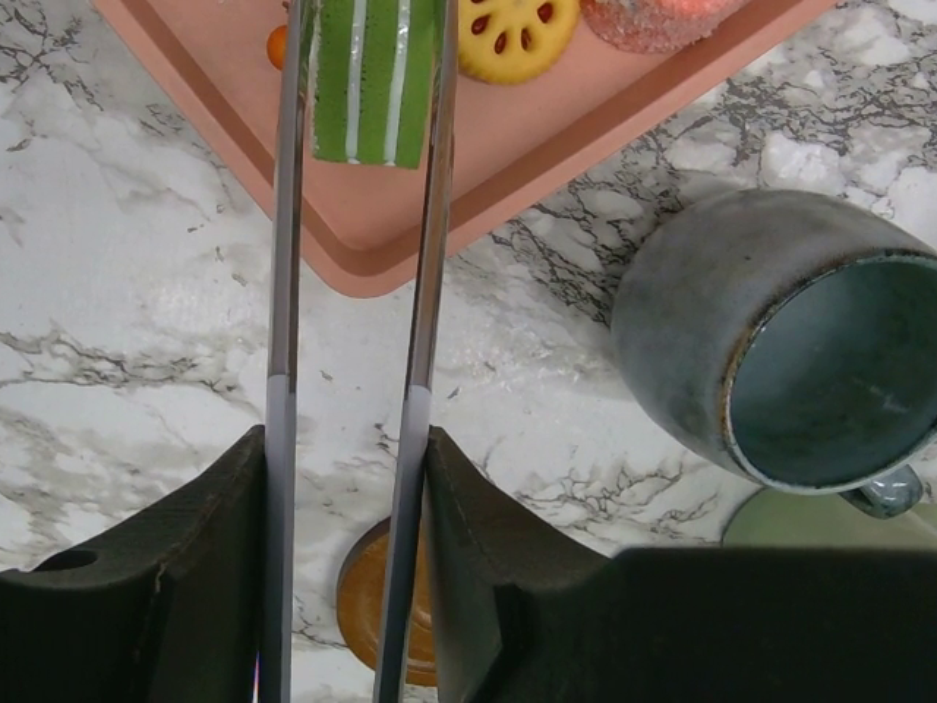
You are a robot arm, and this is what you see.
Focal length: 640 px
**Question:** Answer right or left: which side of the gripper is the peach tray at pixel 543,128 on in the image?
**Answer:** right

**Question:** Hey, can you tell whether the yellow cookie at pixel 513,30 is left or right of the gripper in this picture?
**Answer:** right

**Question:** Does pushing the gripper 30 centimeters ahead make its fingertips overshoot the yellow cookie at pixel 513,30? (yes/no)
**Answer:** yes

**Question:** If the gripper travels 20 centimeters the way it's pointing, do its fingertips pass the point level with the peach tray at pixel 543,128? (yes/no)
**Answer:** yes

